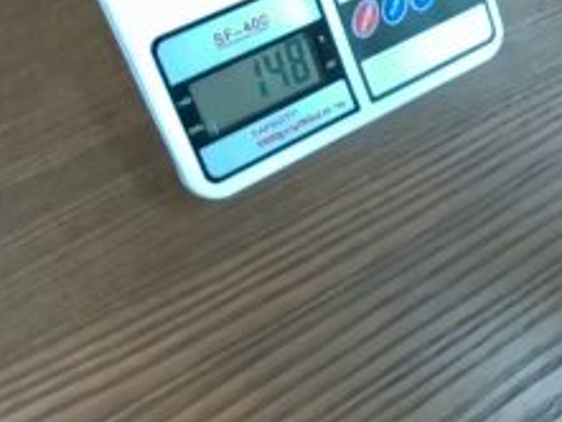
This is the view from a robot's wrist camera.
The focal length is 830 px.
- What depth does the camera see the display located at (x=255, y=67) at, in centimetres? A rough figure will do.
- Around 30 centimetres.
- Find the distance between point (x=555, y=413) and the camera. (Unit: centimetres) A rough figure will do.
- Around 37 centimetres.
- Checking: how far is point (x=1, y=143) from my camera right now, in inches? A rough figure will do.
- Around 11 inches.
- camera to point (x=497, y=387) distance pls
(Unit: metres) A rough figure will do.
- Around 0.36 metres.
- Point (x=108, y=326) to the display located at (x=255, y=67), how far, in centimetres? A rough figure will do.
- Around 11 centimetres.
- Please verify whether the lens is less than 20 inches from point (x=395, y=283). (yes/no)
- Yes.
